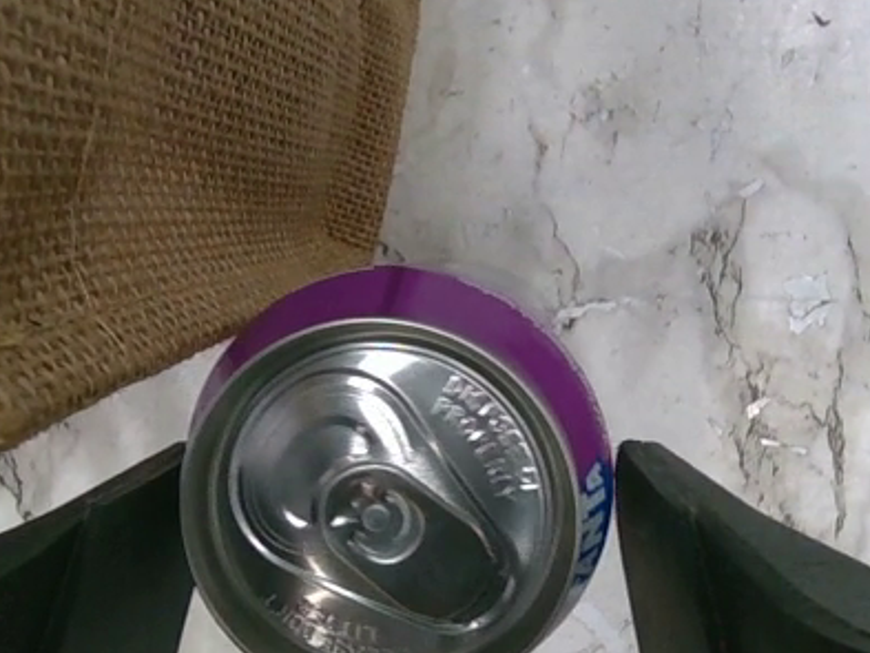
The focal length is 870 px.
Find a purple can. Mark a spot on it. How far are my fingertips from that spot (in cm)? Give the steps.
Where the fingertips would meet: pixel (410, 462), depth ≈ 14.9 cm
Purple can: pixel (397, 488), depth ≈ 11.4 cm
Forward = object depth - fingertip depth = 11.4 - 14.9 = -3.5 cm
Right of the fingertips ≈ 0.0 cm
Down from the fingertips ≈ -0.1 cm
Total distance = sqrt(forward^2 + right^2 + down^2) = sqrt((-3.5)^2 + 0.0^2 + (-0.1)^2) = 3.5 cm
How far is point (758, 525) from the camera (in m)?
0.103
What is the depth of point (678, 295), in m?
0.219
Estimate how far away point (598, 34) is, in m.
0.213
